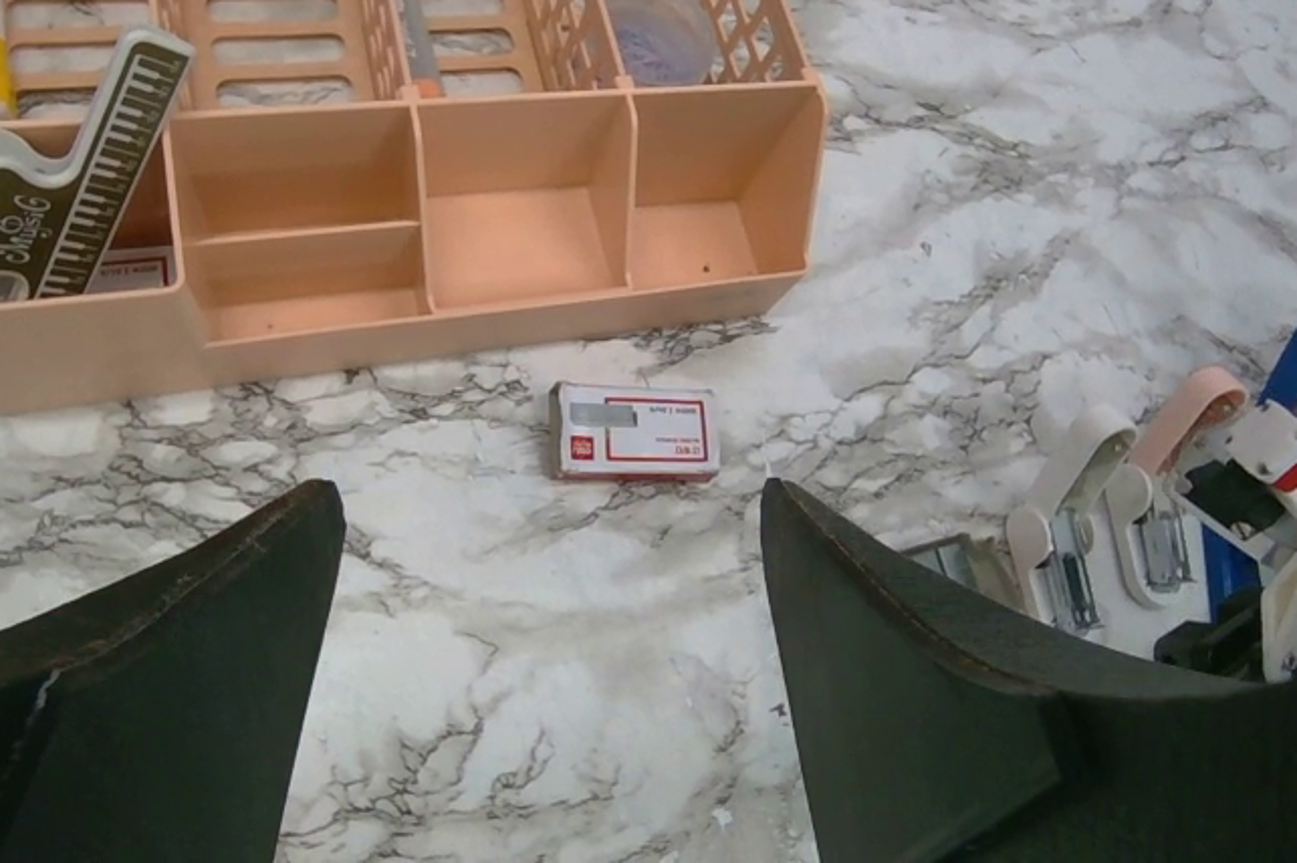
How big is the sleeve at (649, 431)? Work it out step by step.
Physical span ≈ 6.9 cm
Edge pixels: (551, 431), (715, 431)
Span in the image = 715 - 551 = 164 px
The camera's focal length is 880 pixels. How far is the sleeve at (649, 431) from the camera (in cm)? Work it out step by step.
Depth = focal length * physical span / span in the image = 880 * 6.9 / 164 = 37.0 cm
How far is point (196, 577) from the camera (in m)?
0.10
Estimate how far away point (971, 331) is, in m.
0.44
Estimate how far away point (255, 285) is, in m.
0.33
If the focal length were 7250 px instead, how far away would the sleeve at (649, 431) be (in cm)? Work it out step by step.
Depth = focal length * physical span / span in the image = 7250 * 6.9 / 164 = 305.0 cm
